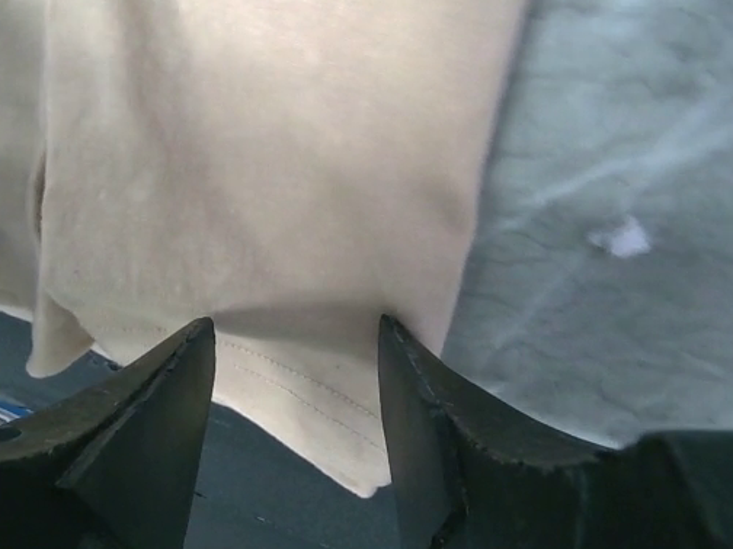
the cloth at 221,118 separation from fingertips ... 2.3 in.
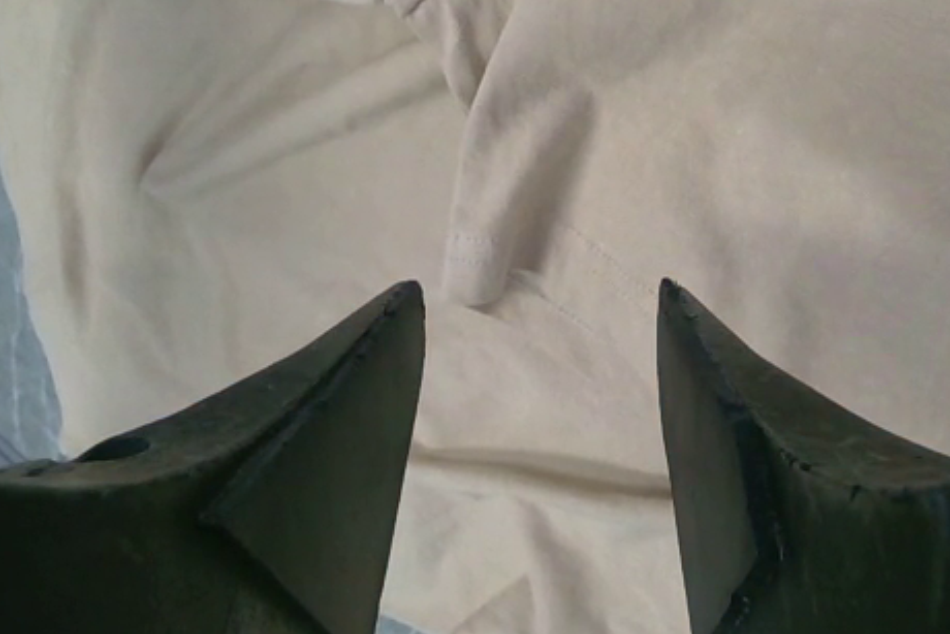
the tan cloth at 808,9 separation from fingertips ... 3.7 in.
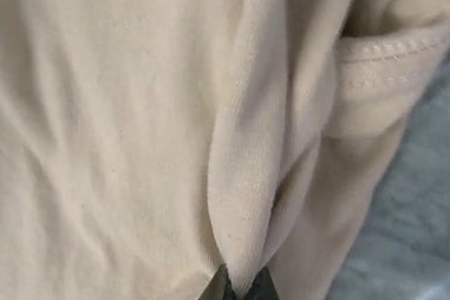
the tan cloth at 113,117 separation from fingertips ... 2.5 in.
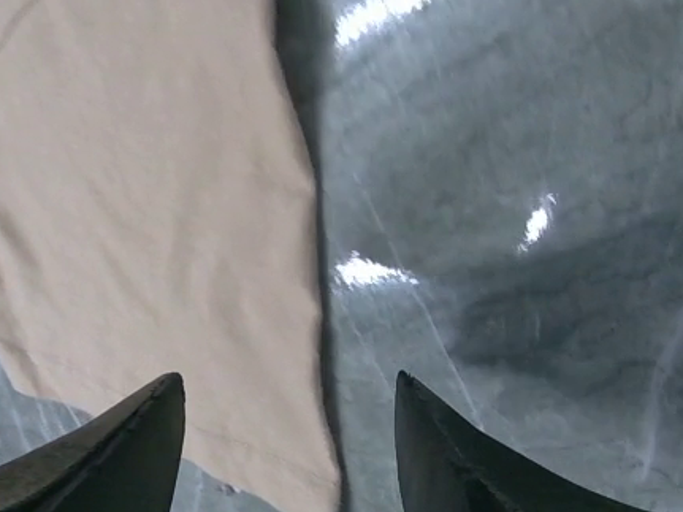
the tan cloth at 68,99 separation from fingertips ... 4.7 in.
